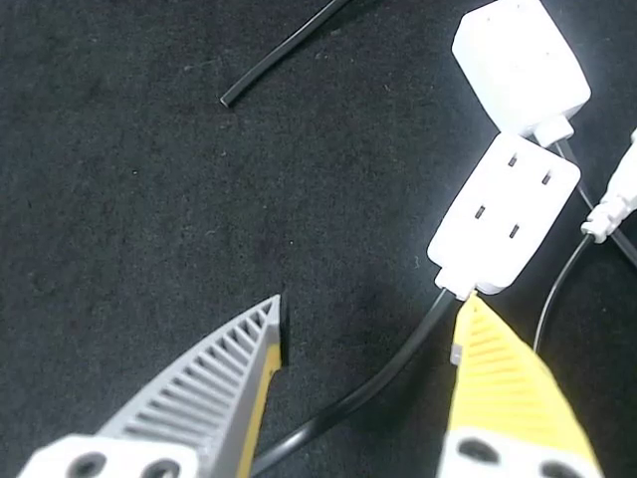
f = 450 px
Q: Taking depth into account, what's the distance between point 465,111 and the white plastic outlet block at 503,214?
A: Approximately 5 cm
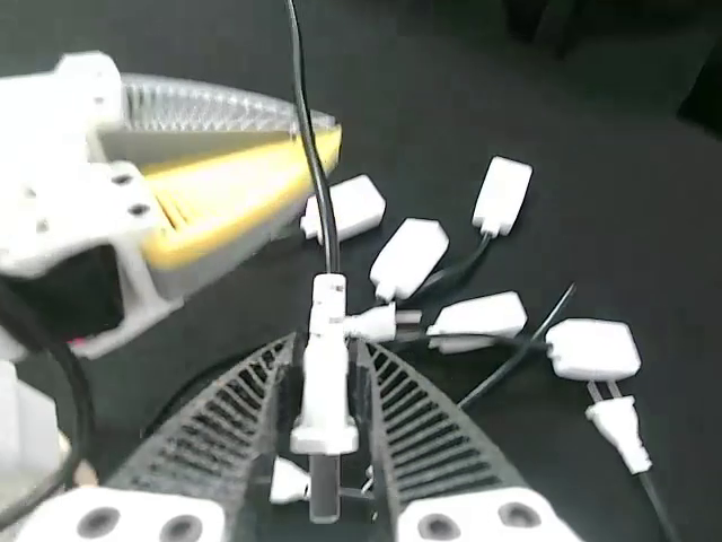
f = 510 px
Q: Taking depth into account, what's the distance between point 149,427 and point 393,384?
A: Approximately 22 cm
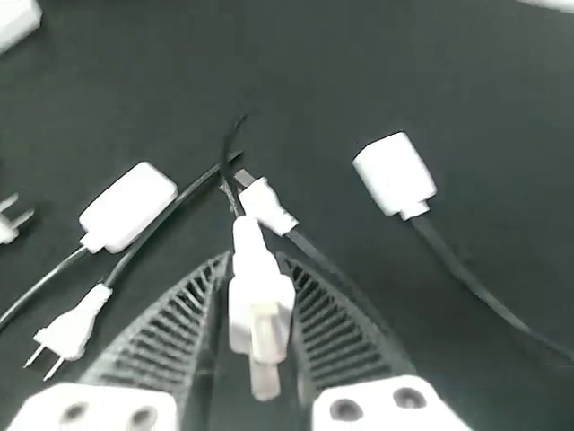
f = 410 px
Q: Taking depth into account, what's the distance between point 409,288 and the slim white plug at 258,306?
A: Approximately 17 cm
